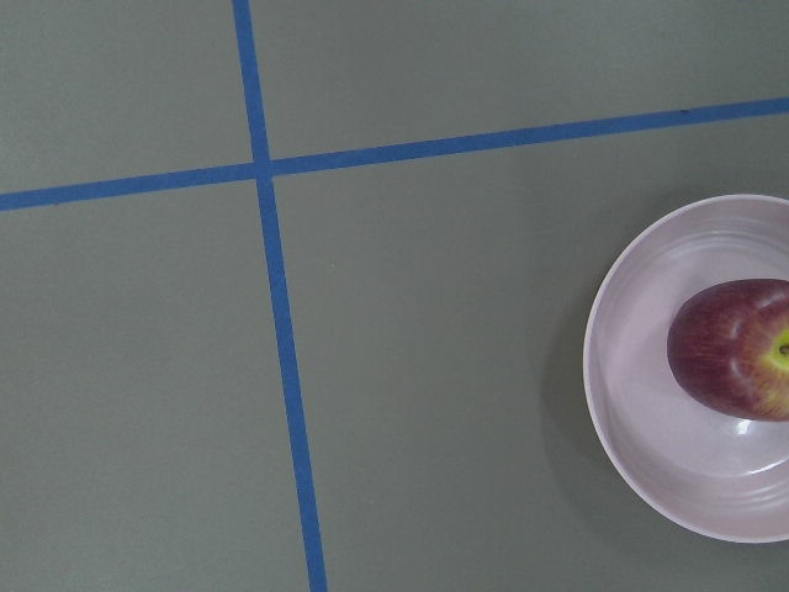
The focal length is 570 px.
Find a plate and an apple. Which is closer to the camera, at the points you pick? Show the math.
Plate: pixel (710, 469), depth ≈ 34.3 cm
Apple: pixel (727, 348), depth ≈ 29.6 cm
Compare the depths: 29.6 < 34.3
Closer: apple
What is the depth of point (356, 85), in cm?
35.3
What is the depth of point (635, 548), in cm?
34.7
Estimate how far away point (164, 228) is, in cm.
34.4
